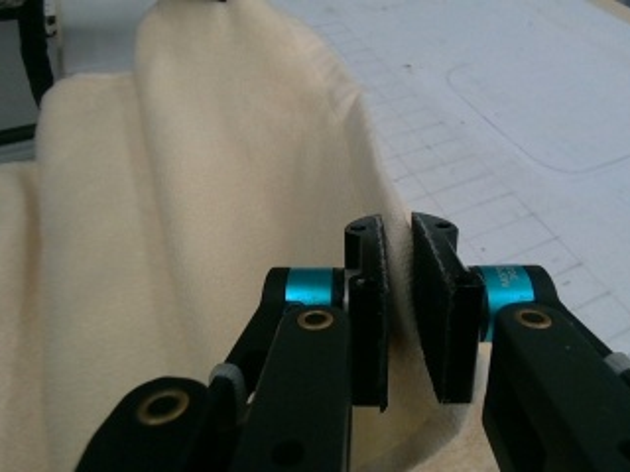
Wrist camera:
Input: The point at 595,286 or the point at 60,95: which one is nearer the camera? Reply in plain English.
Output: The point at 595,286, I think.
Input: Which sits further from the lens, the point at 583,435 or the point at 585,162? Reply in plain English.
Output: I'd go with the point at 585,162.
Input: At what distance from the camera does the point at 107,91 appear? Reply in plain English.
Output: 34 cm.
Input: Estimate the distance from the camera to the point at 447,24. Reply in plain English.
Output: Roughly 40 cm.
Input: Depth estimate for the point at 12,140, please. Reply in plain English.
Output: Somewhere near 132 cm.
